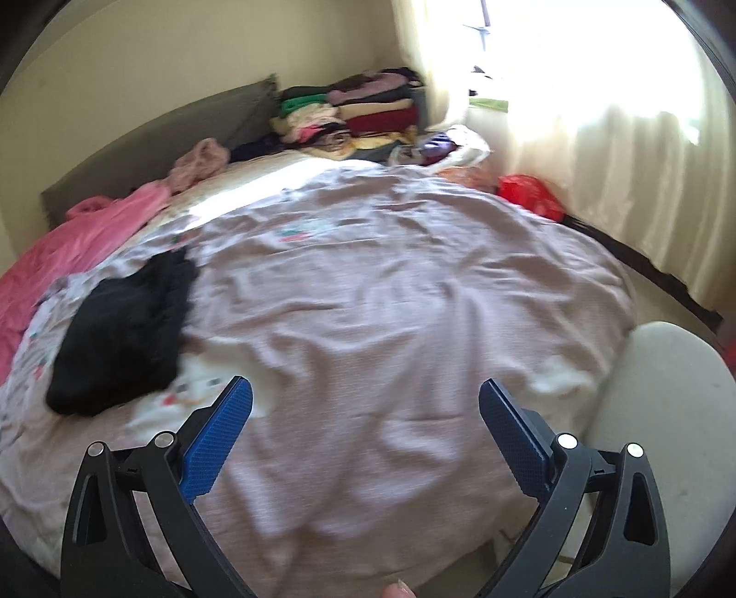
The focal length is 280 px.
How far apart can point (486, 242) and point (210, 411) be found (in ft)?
1.00

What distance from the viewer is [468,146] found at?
126.1cm

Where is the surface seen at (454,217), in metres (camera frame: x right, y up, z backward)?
(0.118, 0.112, -0.352)

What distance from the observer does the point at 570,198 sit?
108.0 centimetres

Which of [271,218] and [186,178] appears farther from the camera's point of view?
[186,178]

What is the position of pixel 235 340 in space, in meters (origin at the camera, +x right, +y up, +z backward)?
(-0.107, -0.031, -0.214)

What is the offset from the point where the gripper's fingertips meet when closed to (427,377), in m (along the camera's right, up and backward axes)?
(0.038, -0.012, -0.045)

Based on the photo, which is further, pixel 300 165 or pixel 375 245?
pixel 300 165

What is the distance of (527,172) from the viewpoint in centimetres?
123.7

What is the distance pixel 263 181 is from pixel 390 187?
0.50 metres

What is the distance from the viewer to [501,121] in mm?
1232

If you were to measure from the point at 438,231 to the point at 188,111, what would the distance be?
2.17 metres

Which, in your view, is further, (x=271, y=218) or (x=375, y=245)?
(x=271, y=218)

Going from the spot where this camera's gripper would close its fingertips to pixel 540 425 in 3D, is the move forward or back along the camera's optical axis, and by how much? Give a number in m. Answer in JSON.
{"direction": "back", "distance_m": 0.060}

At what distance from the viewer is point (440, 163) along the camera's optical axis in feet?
4.23

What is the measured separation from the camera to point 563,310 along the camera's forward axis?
0.641 feet

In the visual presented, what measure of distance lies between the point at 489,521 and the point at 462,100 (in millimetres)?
1854

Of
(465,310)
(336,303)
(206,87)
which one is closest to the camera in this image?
(465,310)

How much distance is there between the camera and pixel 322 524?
0.376 ft

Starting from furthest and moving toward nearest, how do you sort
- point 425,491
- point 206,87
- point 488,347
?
1. point 206,87
2. point 488,347
3. point 425,491

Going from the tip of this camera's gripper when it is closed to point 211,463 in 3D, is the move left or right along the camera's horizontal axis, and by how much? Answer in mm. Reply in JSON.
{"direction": "left", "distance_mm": 49}

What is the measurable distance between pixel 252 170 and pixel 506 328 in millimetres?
1276

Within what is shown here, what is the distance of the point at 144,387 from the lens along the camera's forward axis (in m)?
0.18

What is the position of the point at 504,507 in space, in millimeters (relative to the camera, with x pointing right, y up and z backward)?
(73, -108, -106)

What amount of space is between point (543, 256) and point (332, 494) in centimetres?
26.2

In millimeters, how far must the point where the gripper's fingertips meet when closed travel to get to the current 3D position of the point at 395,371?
55

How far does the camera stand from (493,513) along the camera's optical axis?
0.345 ft
